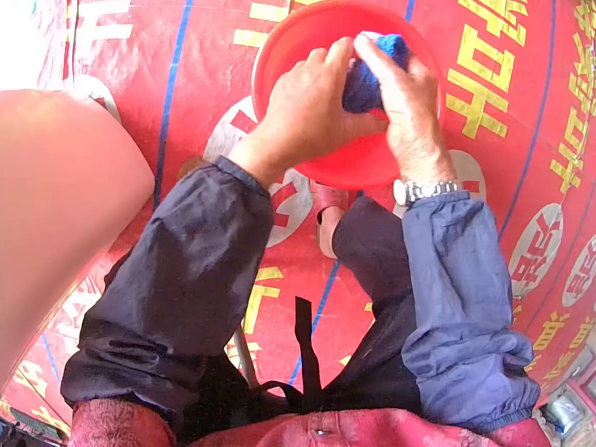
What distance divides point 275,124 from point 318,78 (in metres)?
0.05

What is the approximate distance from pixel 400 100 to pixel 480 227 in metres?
0.13

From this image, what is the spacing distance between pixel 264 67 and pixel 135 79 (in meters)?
0.42

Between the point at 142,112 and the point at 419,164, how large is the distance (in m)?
0.66

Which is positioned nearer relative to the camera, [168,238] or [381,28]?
[168,238]

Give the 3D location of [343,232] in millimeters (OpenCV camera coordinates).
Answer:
(94, 18, 635)

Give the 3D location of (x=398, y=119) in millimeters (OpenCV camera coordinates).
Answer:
(87, -91, 248)

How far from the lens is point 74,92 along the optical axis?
589mm

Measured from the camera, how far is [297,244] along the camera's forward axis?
82.2 cm

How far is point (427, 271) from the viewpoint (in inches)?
9.50

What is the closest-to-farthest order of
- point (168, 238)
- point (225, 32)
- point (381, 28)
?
point (168, 238) < point (381, 28) < point (225, 32)

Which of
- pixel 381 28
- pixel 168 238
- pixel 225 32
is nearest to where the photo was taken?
pixel 168 238

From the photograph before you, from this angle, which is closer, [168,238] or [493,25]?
[168,238]

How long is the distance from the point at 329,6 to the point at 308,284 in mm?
676

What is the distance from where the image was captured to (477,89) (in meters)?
0.69

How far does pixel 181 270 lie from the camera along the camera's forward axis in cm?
21.0

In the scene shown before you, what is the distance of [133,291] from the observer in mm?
193

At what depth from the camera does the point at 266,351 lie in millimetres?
952

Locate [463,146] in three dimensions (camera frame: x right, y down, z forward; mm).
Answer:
(463, -222, 759)

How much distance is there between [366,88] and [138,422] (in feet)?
1.09

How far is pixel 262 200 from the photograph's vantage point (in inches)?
9.05

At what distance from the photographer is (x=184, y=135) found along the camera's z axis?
2.244 feet
